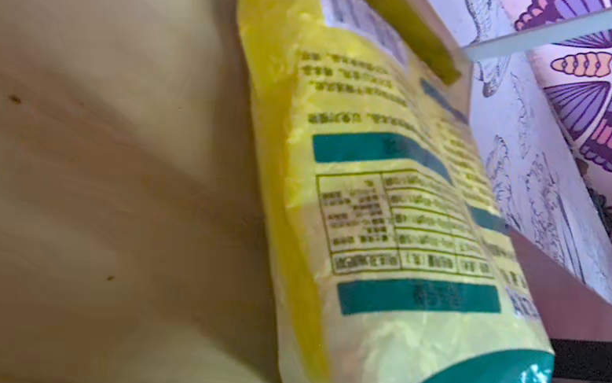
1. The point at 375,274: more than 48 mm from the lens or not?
Yes.
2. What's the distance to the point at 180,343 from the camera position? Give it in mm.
Around 125 mm.
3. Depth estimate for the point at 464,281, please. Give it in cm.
Around 10.8 cm.
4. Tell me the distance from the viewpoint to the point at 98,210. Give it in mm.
Around 114 mm.
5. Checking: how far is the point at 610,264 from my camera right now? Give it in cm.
Around 62.5 cm.
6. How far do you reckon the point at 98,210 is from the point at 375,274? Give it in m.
Around 0.058 m.
